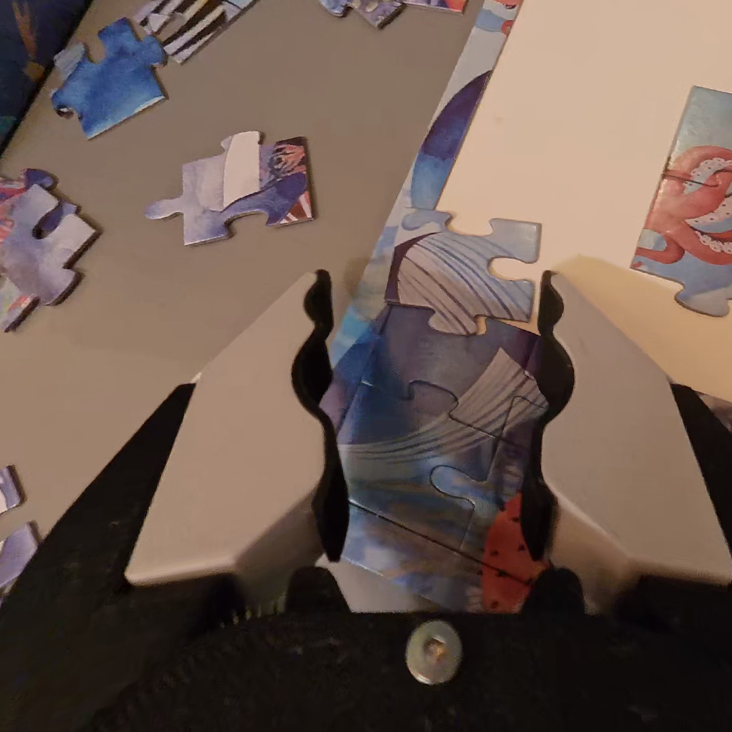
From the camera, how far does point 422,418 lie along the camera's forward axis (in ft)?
0.486

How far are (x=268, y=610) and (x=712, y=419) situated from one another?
78 millimetres

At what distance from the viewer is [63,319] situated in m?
0.188

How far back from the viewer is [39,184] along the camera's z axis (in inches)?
7.81

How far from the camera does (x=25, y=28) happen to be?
0.649 feet

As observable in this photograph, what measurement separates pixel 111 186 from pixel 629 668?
0.214 meters

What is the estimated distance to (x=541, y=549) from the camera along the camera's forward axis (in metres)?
0.077

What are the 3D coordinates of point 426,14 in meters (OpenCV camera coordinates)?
(0.024, -0.136, 0.171)

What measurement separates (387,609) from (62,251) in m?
0.166

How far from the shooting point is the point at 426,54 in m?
0.168

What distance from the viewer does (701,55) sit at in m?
0.139

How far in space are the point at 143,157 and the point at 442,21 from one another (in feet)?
0.412

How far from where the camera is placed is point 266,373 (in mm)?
99

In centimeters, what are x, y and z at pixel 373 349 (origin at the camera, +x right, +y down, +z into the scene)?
(0.4, -0.6, 15.6)

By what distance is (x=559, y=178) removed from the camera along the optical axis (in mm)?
147

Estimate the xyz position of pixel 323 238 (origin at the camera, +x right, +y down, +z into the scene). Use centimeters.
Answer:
(-1.3, -4.6, 16.7)
